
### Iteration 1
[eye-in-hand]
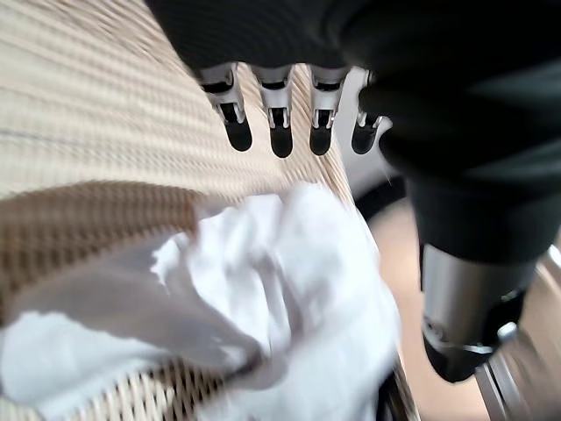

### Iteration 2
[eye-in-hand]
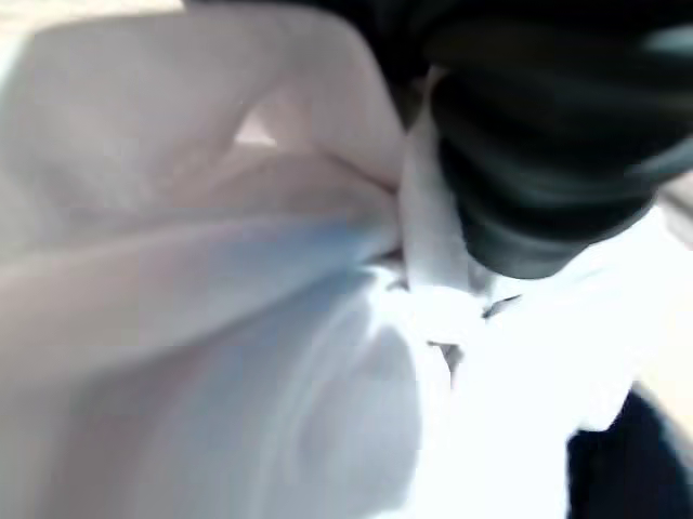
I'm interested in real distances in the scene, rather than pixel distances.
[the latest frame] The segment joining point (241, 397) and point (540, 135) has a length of 8.9 centimetres.
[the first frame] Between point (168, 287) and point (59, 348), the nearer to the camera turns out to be point (59, 348).
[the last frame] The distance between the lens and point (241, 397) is 9.0 centimetres.
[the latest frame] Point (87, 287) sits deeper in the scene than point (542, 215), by 2.9 centimetres.
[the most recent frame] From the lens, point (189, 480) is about 8.1 centimetres away.
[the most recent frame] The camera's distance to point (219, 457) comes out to 8.4 centimetres.
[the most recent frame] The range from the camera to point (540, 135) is 5.9 centimetres.
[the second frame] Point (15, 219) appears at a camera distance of 10.7 centimetres.
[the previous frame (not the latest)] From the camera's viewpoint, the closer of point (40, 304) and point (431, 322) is point (431, 322).
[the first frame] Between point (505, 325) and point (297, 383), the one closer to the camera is point (505, 325).
